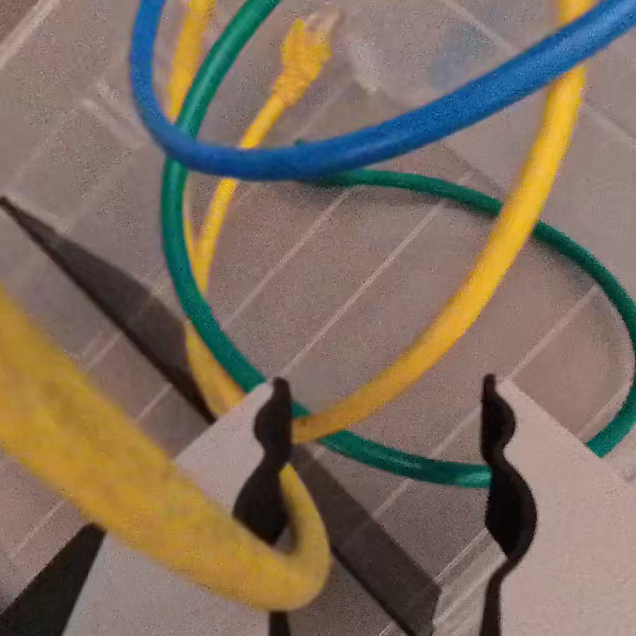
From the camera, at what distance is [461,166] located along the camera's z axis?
0.271 metres

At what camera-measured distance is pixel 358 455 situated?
0.523 feet

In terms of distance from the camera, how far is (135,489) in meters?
0.054

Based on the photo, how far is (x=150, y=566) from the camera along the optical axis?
0.085 meters

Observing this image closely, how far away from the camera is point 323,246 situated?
0.920 ft
